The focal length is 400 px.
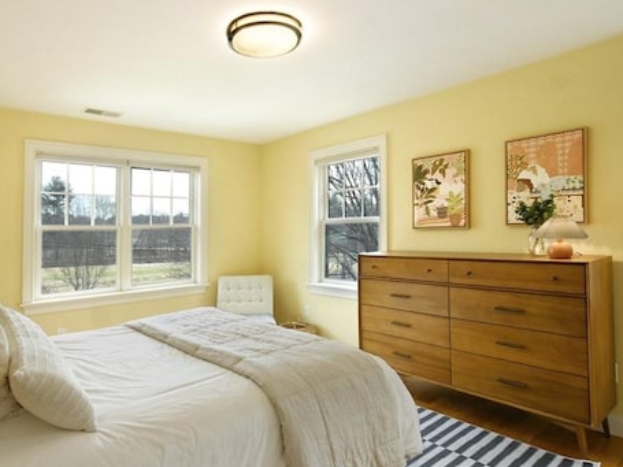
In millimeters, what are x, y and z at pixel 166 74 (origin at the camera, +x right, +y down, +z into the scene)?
(-1085, -1177, 2905)

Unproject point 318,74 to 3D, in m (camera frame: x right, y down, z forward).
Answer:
(0.03, -1.19, 3.09)

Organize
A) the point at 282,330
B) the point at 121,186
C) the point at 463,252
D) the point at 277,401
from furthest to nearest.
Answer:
the point at 121,186, the point at 463,252, the point at 282,330, the point at 277,401

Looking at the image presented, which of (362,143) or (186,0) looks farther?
(362,143)

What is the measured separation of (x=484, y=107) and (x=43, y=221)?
13.2 feet

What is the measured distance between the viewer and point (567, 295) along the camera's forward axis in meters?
2.49

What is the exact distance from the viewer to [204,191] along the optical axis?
15.5 feet

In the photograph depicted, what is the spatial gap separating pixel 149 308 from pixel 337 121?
2.87 m

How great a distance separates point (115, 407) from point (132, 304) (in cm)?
301

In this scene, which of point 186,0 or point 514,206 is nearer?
point 186,0

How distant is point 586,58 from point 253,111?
2548 mm

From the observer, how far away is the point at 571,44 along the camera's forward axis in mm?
2851

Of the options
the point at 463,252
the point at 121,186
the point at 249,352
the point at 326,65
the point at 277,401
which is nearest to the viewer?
the point at 277,401

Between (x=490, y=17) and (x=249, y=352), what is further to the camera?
(x=490, y=17)

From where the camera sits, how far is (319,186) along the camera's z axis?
15.2ft

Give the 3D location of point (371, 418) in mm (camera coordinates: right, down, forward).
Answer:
(247, 787, 1737)

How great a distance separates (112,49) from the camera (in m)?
2.49

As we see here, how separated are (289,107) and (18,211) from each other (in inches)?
107

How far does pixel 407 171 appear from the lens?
383 cm

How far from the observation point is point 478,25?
2501 mm

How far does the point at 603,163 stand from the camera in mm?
2847

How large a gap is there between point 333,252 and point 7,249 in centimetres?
324

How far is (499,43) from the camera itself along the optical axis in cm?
276
